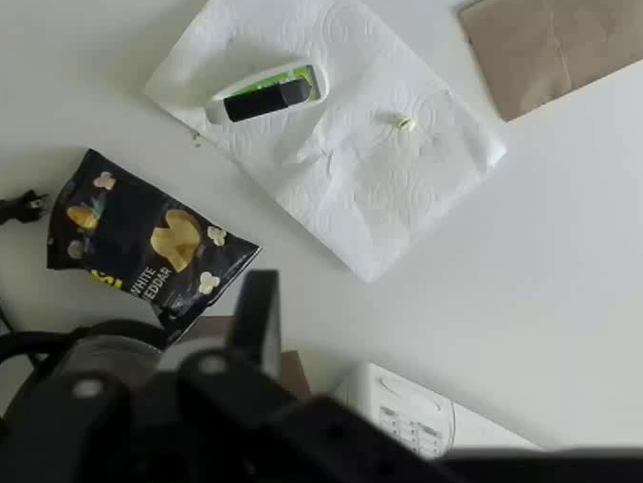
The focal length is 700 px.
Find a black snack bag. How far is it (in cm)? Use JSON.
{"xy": [148, 241], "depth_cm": 61.3}
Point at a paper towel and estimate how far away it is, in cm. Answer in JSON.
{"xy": [374, 179], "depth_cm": 63.2}
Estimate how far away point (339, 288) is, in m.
0.674
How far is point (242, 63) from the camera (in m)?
0.599
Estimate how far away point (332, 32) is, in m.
0.588
